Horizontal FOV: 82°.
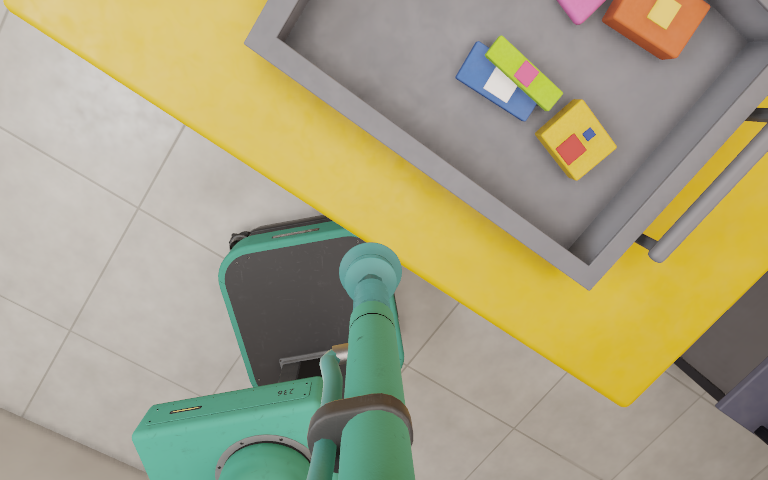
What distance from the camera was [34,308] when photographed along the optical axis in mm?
1544

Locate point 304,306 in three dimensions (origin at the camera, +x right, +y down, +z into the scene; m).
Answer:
(-0.236, 0.197, 1.304)

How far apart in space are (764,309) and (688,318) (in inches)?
40.30

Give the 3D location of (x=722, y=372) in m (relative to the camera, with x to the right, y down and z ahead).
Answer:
(1.186, 0.464, 1.542)

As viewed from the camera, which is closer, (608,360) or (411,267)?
(411,267)

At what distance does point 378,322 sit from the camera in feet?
0.521

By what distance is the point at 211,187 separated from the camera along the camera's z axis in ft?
4.720

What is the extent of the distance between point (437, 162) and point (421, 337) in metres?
1.135

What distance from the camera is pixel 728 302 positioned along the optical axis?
83.8cm

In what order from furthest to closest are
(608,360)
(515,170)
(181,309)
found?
(181,309), (608,360), (515,170)

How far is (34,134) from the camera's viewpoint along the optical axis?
1360 mm

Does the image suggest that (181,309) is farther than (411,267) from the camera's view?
Yes

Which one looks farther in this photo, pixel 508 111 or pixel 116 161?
pixel 116 161

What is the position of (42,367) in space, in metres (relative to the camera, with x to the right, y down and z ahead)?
(-1.257, 0.469, 1.620)

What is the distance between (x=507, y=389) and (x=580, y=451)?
475 mm

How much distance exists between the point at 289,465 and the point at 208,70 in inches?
24.03

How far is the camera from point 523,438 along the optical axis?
72.25 inches

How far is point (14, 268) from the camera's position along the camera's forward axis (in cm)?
149.4

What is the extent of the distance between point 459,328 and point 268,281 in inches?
29.73

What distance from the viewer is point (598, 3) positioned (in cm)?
63.4

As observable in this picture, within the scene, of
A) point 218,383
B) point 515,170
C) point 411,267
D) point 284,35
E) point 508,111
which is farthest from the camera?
point 218,383

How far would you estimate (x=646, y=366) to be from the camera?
0.876 meters

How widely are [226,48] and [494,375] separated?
150.4 cm
